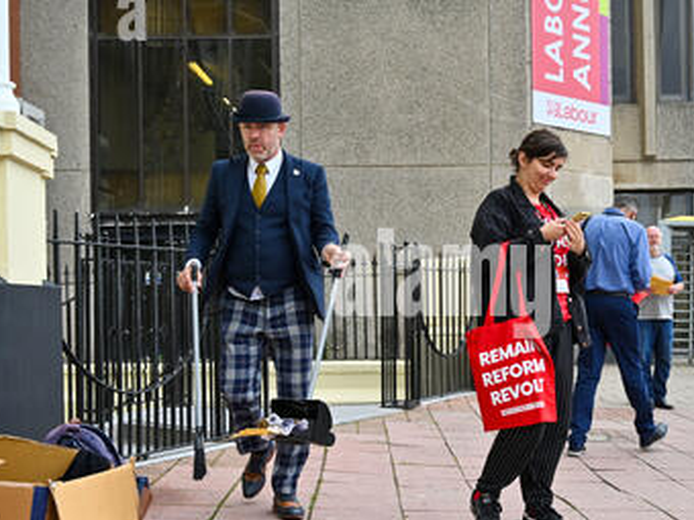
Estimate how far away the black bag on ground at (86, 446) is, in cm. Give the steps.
Opposite edges: (59, 480), (119, 454)
True span ≈ 29.3 cm
Apparent span = sqrt((119 - 59)^2 + (480 - 454)^2) = 65 px
Focal length ≈ 1010 px
Distance from the camera = focal length * true span / apparent span = 1010 * 29.3 / 65 = 455.3 cm
